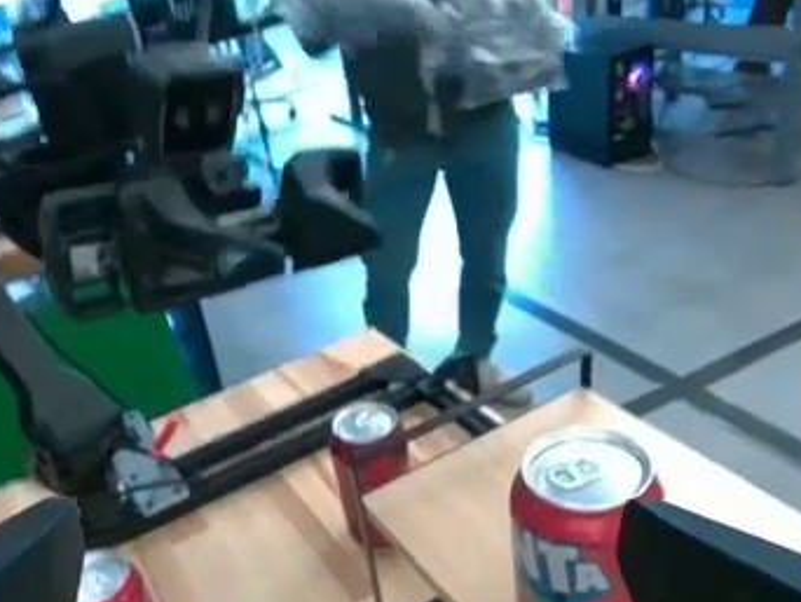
Seen from the wrist camera, the red soda can at x=586, y=471 is offset from the fingertips by 113 millimetres to the right.
The forward distance from the fingertips along the gripper's pointing direction to the red soda can at x=586, y=471 is 204 millimetres.
